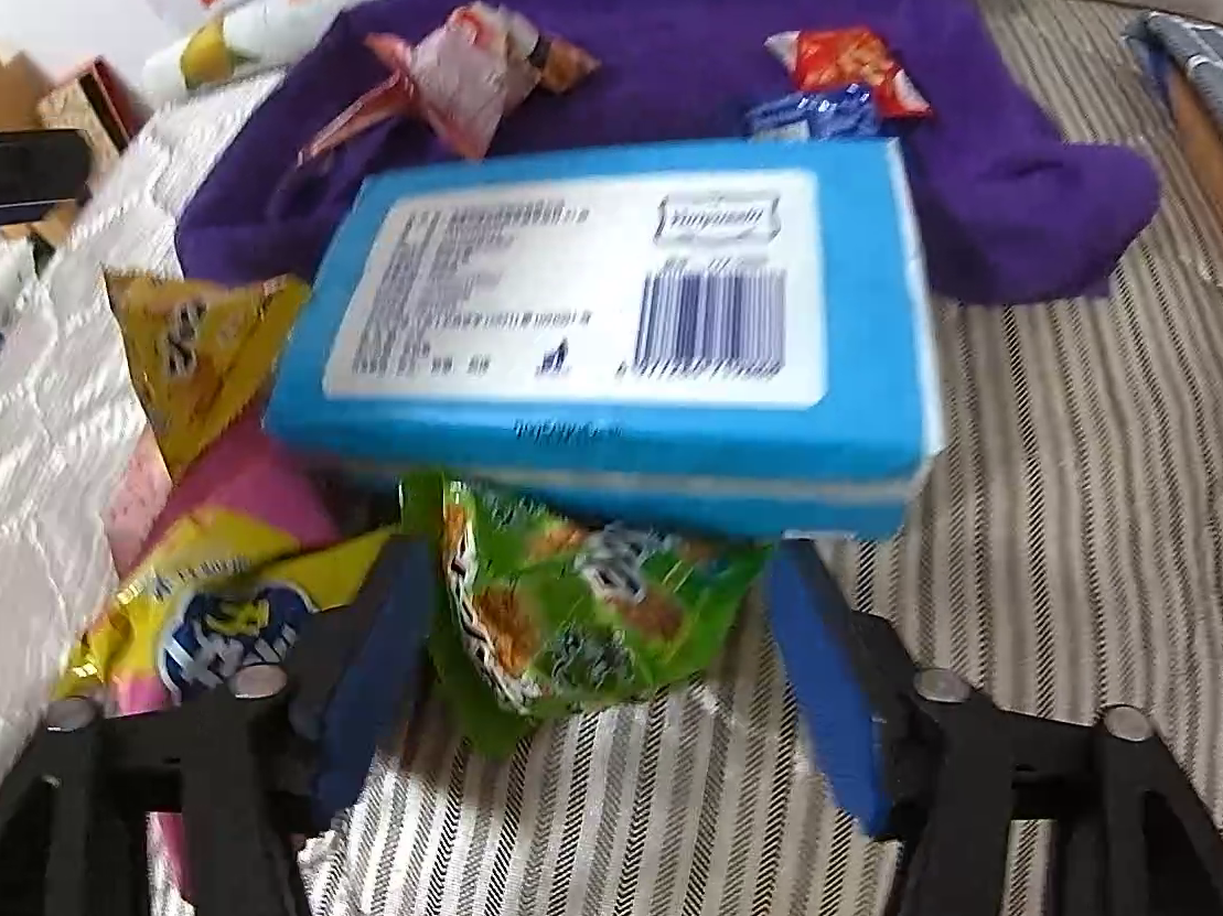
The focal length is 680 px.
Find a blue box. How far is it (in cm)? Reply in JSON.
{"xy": [620, 332], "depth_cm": 14.1}
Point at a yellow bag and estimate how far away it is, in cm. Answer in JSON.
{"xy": [200, 332], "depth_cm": 17.0}
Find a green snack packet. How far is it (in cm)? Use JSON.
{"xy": [575, 618], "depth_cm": 13.0}
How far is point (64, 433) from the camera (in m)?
0.266
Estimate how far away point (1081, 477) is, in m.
0.152
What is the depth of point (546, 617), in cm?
12.9
